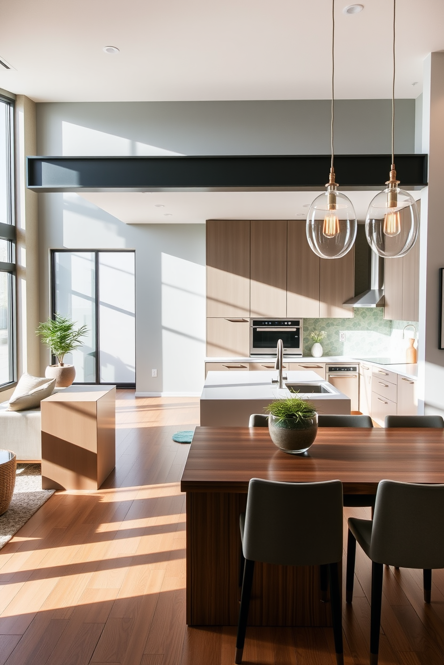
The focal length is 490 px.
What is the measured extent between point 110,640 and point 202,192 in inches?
163

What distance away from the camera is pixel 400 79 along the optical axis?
469 centimetres

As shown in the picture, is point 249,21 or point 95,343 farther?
point 95,343

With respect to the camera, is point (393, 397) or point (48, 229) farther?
point (48, 229)

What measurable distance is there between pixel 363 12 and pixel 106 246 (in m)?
5.08

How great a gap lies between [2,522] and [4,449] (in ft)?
3.79

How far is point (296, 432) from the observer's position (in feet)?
7.54

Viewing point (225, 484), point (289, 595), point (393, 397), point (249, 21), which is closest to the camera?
point (225, 484)

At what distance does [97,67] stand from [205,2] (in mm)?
1436

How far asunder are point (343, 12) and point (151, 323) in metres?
5.16

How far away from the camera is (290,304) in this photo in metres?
7.10

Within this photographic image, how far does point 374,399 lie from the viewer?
6098mm

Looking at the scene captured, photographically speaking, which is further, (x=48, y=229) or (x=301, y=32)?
(x=48, y=229)

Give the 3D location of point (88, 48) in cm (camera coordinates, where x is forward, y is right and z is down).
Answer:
(419, -114, -243)

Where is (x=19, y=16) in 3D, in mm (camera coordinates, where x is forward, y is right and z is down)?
(3715, -1542, -2405)

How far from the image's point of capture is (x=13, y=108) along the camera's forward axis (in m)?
6.25

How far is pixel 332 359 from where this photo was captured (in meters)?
6.96

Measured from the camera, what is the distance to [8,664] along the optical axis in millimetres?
2041

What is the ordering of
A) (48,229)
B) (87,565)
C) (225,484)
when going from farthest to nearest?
(48,229)
(87,565)
(225,484)

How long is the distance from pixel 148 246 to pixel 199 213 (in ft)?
4.70

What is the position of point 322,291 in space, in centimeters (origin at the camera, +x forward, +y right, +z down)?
(708, 146, -60)

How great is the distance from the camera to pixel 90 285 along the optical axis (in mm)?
8188

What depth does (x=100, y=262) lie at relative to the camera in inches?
320
